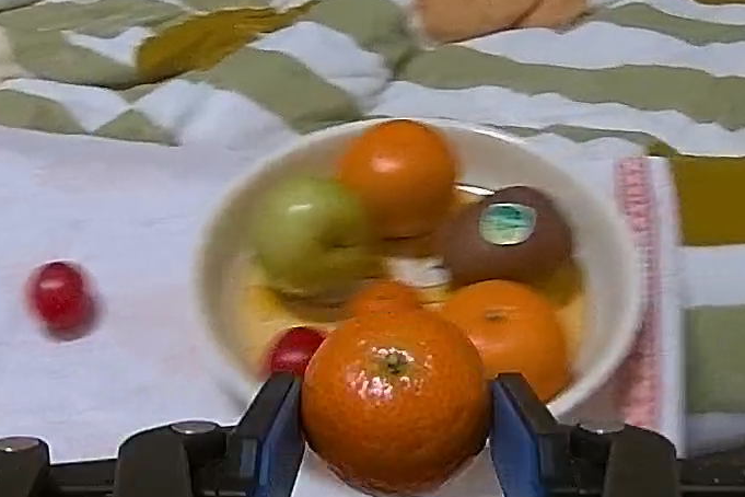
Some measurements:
From the camera's view, does putting your hand on the left side of the green apple and pushing move the green apple toward the red cherry tomato located at (60, 297)?
No
If the column index for the green apple were accidentally copied from the red cherry tomato located at (60, 297), would it be too small or too large, with columns numbered left to right?
Too small
If you pull the bowl located at (491, 159) toward the centre of the photo, on which side of it are you, right or left?
Left
Of the two upright gridlines in a rule-of-thirds overlay, which one, right or left, is more distant from the bowl located at (491, 159)?
Left
